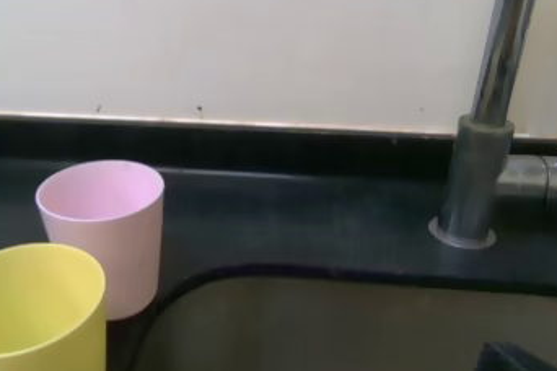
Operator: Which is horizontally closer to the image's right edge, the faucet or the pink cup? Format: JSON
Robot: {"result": "the faucet"}
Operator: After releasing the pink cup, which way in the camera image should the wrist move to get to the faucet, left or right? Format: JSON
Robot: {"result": "right"}
